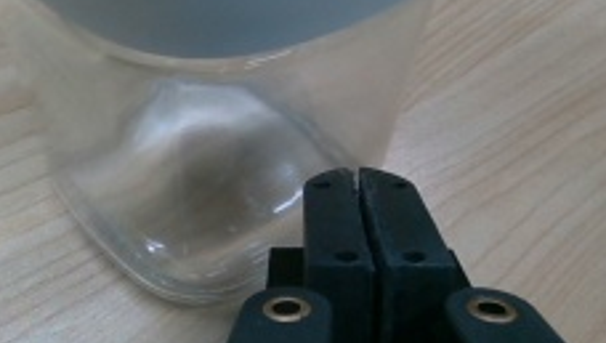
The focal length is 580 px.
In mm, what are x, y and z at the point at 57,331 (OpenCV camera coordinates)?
(-70, 45, 161)

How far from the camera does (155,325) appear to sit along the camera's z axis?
0.600 feet

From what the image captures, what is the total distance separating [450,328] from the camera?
7.0 centimetres

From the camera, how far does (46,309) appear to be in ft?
0.539

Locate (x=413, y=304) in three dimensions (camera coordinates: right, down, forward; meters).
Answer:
(0.015, 0.019, 0.080)

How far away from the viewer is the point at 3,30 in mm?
268

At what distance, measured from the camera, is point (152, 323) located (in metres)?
0.183

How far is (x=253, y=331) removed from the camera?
0.223ft

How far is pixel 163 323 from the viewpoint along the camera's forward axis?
18.6cm

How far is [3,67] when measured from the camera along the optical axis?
24.7cm

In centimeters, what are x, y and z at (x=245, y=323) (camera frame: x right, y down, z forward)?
(-0.7, 1.8, 6.9)

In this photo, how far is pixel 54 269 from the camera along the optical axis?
0.177 meters
